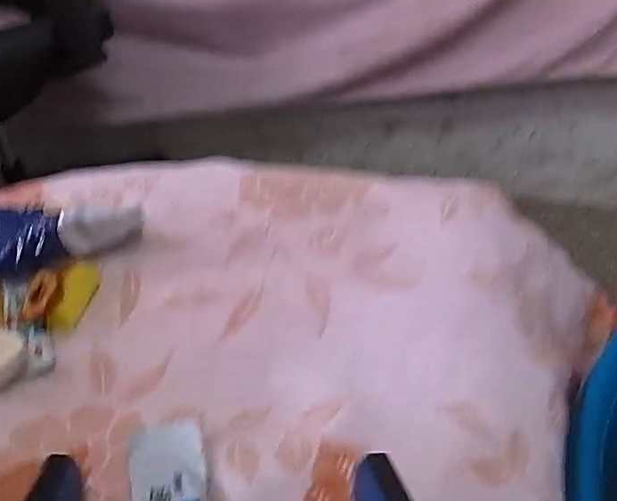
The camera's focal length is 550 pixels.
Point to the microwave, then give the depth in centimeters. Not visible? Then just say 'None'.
None

